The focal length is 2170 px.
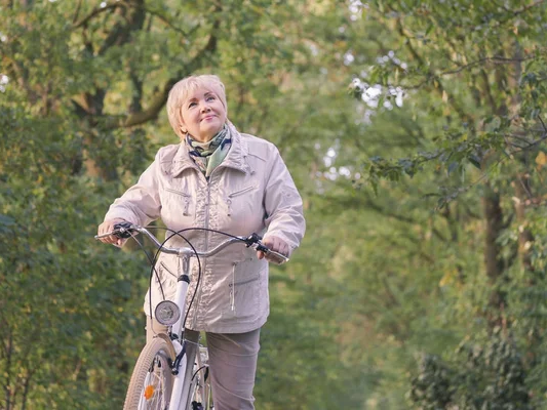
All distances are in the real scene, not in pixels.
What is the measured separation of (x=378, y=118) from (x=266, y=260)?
35.9 m

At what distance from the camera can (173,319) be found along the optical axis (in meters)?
8.46

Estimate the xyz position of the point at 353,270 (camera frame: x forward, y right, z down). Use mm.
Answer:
(59028, 2178, 1773)

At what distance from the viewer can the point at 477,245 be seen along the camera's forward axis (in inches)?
1724

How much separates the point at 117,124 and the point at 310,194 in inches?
943

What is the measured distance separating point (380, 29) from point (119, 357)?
2056 cm

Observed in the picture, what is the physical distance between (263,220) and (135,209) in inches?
22.5

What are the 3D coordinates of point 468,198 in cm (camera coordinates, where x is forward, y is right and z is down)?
(4255, 382, -13)

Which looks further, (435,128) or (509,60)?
(435,128)

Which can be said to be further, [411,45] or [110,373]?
[411,45]

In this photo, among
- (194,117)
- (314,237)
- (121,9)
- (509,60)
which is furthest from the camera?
(314,237)

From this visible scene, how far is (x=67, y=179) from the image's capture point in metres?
18.9

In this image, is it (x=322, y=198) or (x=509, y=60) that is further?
(x=322, y=198)

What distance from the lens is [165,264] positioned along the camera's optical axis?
29.7 feet

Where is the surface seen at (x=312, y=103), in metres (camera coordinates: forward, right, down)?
(45.77, 0.82, -2.15)

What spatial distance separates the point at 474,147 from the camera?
537 inches

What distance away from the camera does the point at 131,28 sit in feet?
100

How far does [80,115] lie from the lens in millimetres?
27333

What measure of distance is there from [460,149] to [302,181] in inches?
1294

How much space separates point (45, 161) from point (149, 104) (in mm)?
14744

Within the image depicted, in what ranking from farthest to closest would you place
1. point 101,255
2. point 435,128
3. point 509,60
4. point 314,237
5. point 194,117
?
1. point 314,237
2. point 435,128
3. point 101,255
4. point 509,60
5. point 194,117

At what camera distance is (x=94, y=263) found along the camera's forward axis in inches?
725

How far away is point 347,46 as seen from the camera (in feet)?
136
